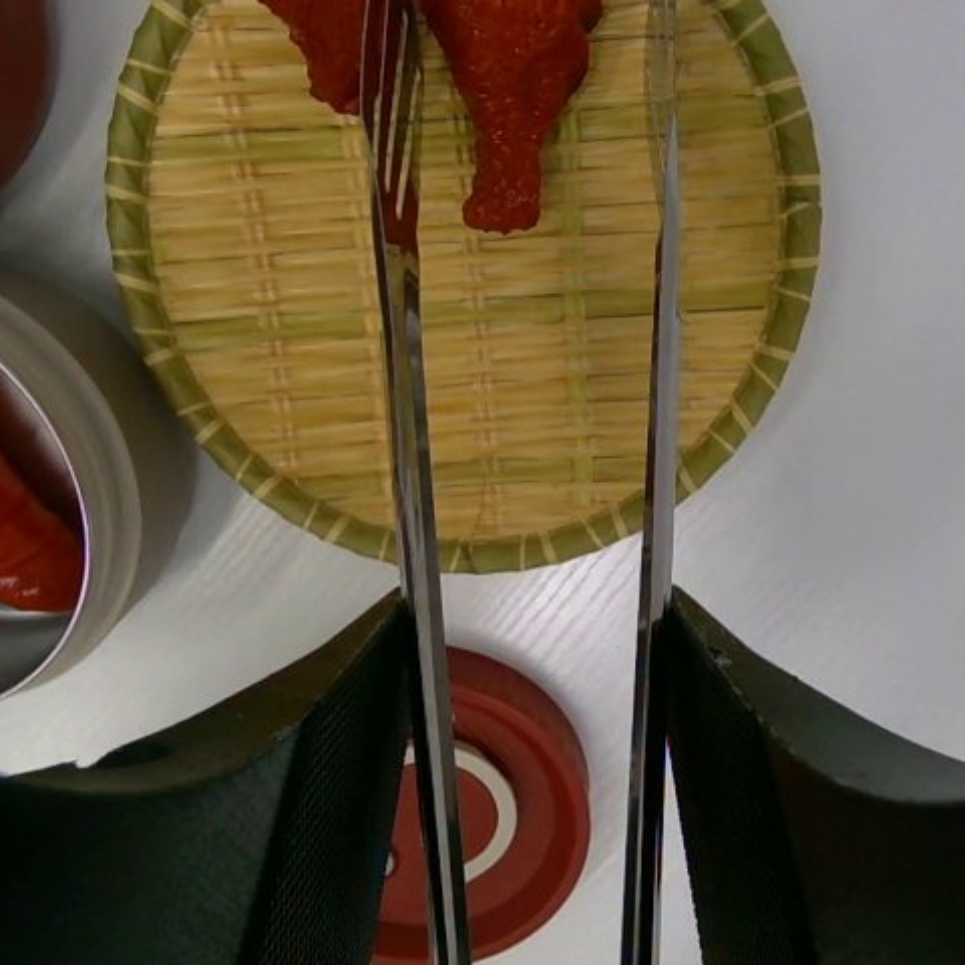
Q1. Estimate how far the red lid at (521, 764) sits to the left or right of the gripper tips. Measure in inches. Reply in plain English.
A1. Roughly 0.3 in left for the red lid at (521, 764).

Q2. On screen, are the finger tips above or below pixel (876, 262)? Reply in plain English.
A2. In the photo, the finger tips are below pixel (876, 262).

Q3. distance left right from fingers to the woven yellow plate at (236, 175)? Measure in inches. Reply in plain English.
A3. About 3.0 in left.

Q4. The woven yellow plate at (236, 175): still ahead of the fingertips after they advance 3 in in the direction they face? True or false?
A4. true

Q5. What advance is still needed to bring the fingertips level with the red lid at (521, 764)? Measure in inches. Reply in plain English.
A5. 0.6 in from the fingertips.

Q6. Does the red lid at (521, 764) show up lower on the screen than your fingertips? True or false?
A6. True.

